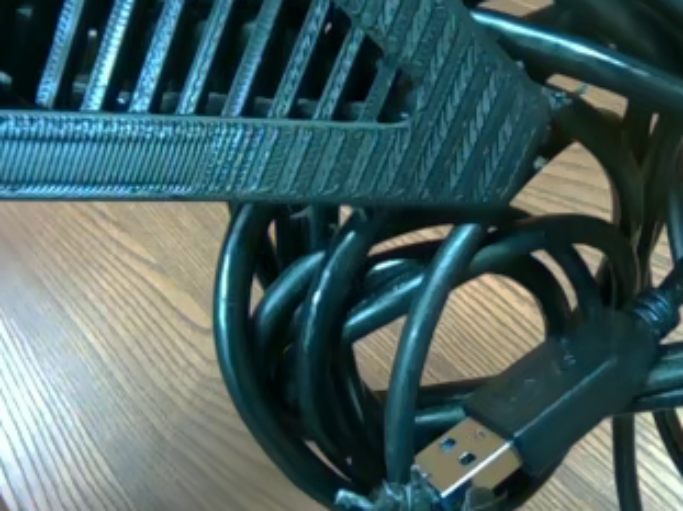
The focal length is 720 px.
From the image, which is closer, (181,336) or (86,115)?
(86,115)

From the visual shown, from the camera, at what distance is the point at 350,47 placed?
0.081m

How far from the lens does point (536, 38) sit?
8.3 centimetres

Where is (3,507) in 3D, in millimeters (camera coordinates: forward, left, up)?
(559, 243, -185)

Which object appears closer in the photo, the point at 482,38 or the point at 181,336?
the point at 482,38

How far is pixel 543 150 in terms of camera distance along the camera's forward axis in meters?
0.085

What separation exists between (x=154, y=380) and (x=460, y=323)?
23.8 cm

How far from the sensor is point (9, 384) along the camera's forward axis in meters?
0.619

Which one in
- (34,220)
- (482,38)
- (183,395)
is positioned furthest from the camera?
(34,220)

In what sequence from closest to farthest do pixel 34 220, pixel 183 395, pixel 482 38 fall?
pixel 482 38 → pixel 183 395 → pixel 34 220

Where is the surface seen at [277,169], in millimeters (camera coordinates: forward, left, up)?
(83, 7, 10)

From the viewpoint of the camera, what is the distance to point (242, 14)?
8.3 cm

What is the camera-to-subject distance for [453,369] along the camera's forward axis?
0.462 metres

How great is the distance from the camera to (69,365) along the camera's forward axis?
1.979 ft

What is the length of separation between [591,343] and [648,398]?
13 mm

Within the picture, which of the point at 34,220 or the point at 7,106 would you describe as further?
the point at 34,220

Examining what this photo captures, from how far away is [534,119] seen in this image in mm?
81

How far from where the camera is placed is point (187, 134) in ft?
0.267

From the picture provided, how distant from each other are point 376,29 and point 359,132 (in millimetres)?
11

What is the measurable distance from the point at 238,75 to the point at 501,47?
31 mm

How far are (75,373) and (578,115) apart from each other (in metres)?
0.570

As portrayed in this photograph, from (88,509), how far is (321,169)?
0.510m

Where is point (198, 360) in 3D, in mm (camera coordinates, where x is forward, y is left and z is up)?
(552, 103, -79)
